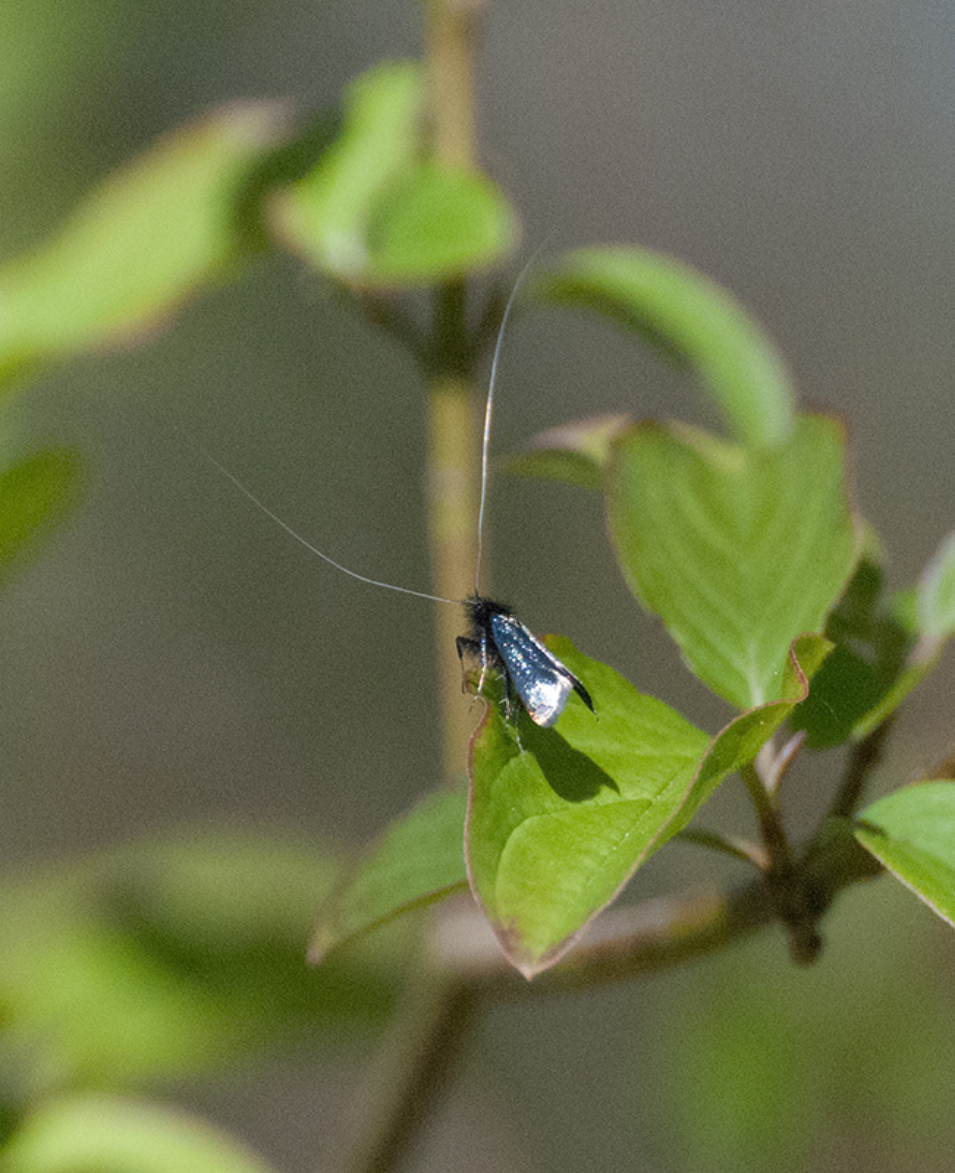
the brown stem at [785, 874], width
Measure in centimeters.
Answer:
0.2 cm
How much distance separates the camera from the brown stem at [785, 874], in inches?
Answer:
3.8 in
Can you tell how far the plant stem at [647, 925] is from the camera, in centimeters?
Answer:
11.2 cm
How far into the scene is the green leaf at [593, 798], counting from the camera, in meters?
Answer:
0.090 m
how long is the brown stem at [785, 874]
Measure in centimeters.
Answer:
1.2 cm
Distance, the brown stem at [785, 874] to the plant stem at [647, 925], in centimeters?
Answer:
1.7 cm
